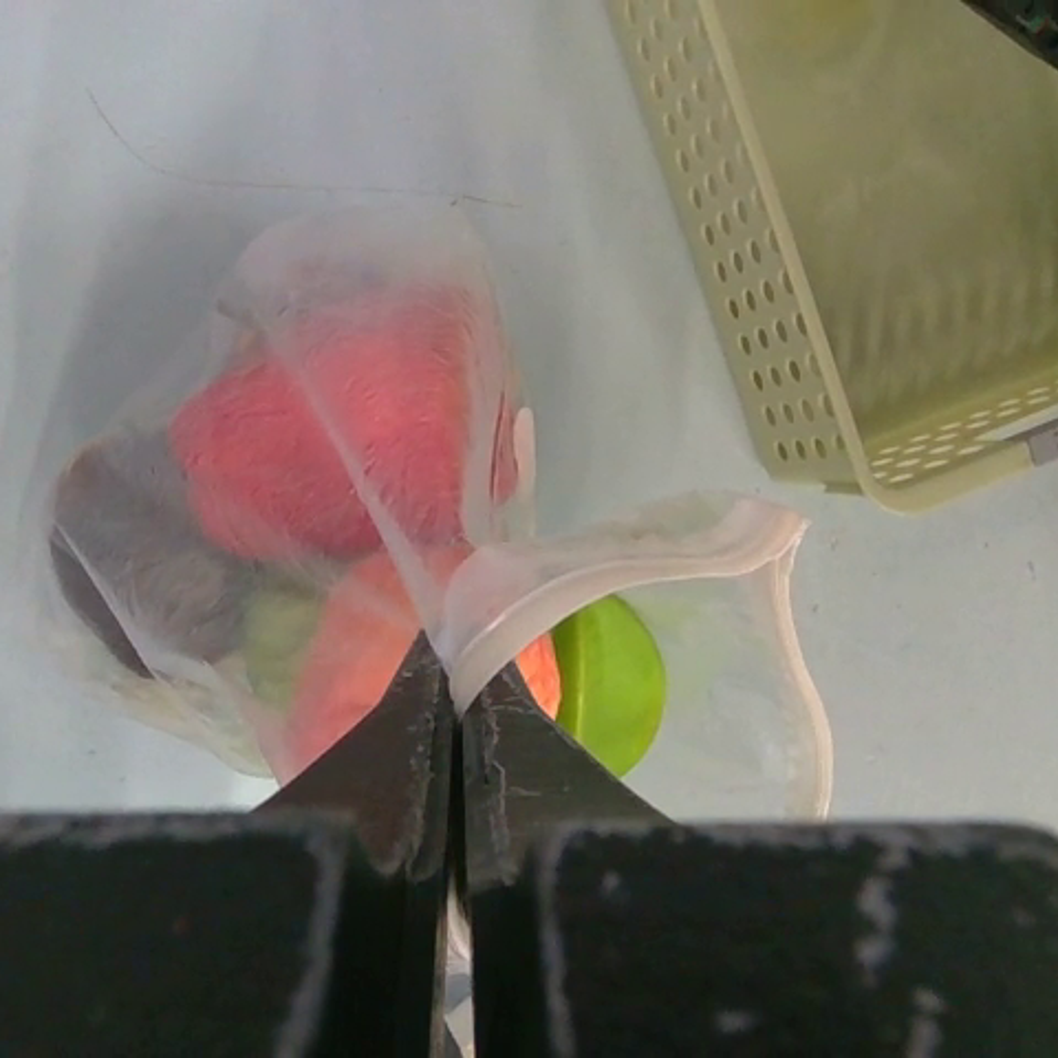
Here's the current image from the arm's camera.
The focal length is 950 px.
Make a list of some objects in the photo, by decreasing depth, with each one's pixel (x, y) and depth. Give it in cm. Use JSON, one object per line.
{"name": "dark brown object", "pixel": [126, 549], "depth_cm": 27.6}
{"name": "red toy", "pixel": [373, 389], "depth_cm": 23.6}

